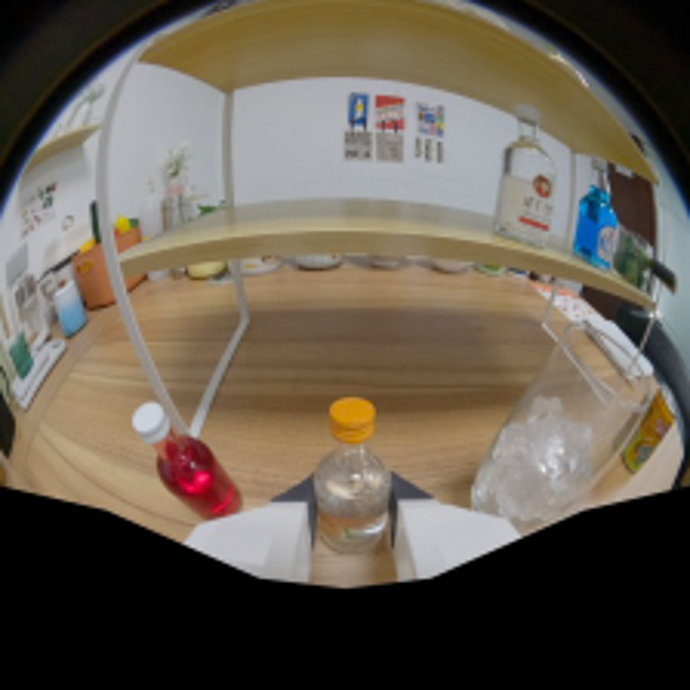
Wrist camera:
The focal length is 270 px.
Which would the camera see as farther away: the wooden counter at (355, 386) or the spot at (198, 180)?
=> spot at (198, 180)
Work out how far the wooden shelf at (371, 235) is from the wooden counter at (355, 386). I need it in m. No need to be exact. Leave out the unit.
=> 0.17
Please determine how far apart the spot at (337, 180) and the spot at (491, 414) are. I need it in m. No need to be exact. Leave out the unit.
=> 1.82
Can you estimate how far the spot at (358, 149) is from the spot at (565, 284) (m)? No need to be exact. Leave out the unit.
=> 1.54
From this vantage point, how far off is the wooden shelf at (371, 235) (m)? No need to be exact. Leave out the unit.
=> 0.10
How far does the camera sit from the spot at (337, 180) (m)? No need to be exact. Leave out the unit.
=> 1.58
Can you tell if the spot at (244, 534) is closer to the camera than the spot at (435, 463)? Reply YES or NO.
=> YES.
